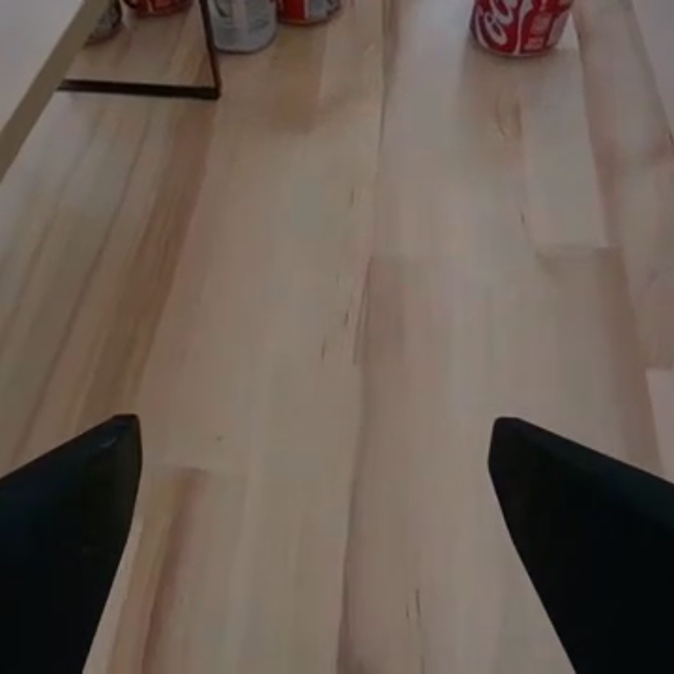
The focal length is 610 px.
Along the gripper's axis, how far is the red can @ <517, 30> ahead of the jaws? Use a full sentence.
Projected onto the approach axis, the distance from the fingertips to the red can @ <517, 30> comes to 36.8cm.
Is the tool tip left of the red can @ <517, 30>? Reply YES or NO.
YES
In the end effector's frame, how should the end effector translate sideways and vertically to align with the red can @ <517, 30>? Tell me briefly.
It's 16.2cm right and 11.6cm up in the gripper's frame.
